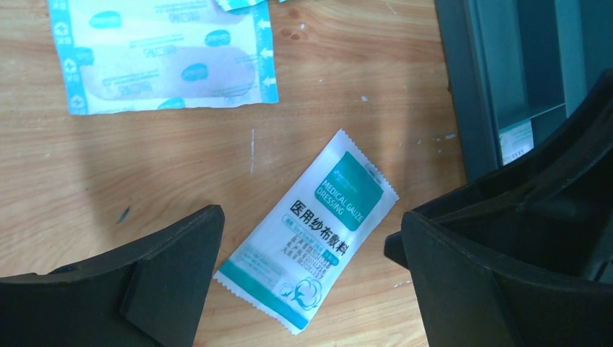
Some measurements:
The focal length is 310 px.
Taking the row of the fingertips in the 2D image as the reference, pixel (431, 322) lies below it.
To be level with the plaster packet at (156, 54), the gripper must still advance 4 cm.
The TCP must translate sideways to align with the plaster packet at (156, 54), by 7 cm to the left.
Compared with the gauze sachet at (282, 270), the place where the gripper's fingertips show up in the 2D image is higher.
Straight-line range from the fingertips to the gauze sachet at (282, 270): 4 cm.
